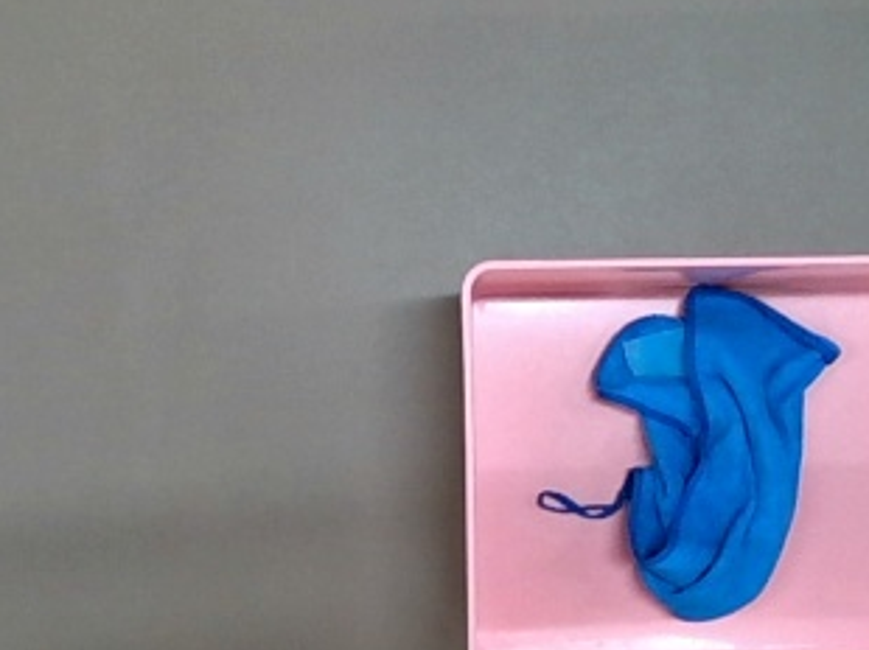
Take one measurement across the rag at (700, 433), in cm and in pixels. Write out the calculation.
Real size ≈ 16.7 cm
Edge pixels: (640, 573), (758, 300)
Apparent size = √((758 − 640)² + (573 − 300)²) = 297 px
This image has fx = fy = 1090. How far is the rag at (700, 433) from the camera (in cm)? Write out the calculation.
Depth = focal length × real size / apparent size = 1090 × 16.7 / 297 = 61.3 cm
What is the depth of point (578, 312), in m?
0.62
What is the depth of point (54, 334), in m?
0.62
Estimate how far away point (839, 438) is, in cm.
63.0
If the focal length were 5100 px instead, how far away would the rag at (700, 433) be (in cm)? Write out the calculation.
Depth = focal length × real size / apparent size = 5100 × 16.7 / 297 = 286.8 cm
